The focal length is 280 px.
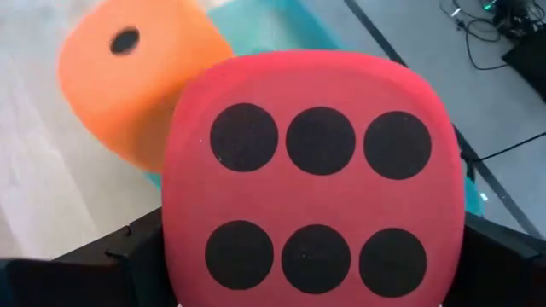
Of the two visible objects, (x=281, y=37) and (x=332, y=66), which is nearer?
(x=332, y=66)

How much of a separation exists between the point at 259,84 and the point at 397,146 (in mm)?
36

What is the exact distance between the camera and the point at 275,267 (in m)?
0.07

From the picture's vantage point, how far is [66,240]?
0.20 metres

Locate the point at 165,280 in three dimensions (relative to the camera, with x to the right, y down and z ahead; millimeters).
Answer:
(-29, 33, 73)

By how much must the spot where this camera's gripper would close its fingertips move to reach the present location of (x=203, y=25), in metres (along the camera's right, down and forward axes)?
(-0.045, -0.082, 0.026)

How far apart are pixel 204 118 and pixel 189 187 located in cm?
1.7

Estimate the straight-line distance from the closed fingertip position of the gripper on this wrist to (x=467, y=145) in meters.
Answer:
1.68

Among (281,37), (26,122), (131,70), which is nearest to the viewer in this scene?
(131,70)

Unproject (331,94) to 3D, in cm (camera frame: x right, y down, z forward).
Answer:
(1.4, -1.4, 6.6)

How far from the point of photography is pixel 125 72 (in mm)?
130

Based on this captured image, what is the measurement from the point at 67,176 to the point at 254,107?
0.22 metres

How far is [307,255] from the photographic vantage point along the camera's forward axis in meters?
0.07

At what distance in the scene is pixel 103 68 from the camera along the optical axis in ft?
0.44

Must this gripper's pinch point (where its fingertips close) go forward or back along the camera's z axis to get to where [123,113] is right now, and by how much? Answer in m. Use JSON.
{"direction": "forward", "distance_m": 0.021}

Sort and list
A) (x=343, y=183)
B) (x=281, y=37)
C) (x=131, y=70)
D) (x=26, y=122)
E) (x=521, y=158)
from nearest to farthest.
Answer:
1. (x=343, y=183)
2. (x=131, y=70)
3. (x=26, y=122)
4. (x=281, y=37)
5. (x=521, y=158)

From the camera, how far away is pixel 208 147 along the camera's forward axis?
2.58 inches

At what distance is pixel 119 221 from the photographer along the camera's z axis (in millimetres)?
214

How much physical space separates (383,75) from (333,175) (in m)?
0.03

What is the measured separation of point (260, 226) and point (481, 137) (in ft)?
5.99

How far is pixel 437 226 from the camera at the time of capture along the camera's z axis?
0.219 feet

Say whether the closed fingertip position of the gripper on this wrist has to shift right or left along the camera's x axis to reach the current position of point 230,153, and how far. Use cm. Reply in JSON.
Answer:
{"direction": "left", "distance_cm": 2.1}

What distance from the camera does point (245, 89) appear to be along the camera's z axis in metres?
0.07

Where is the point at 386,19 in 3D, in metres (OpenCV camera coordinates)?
(0.680, -0.826, 1.671)

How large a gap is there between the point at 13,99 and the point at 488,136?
1.90 meters

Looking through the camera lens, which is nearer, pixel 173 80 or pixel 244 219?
pixel 244 219

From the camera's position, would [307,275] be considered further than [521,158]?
No
